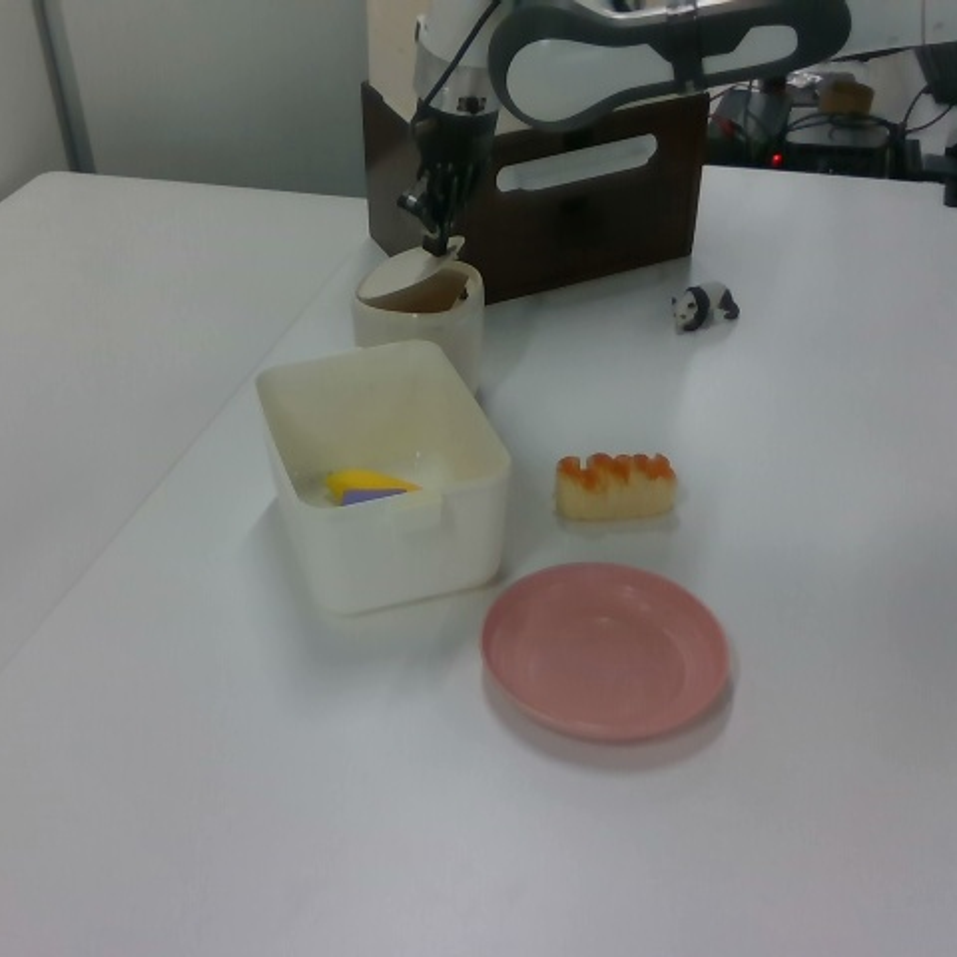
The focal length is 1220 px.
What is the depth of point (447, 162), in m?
1.113
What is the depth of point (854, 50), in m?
0.893
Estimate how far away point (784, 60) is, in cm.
88.3
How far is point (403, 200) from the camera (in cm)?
113.9
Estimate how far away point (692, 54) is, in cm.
88.9
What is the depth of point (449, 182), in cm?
114.5
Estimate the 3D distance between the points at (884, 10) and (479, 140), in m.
0.355
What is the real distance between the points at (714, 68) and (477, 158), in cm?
26.9
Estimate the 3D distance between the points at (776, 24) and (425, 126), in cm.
33.4
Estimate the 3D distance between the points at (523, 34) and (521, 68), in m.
0.024
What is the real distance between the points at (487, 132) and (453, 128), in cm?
3.6
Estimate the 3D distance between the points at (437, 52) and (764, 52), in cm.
27.9
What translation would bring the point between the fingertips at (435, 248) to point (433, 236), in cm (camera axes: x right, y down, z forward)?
-0.4, -0.7, -2.8
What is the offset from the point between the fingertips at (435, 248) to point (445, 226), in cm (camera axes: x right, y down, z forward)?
0.7, -1.4, -3.9
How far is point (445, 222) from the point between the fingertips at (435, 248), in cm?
4.8
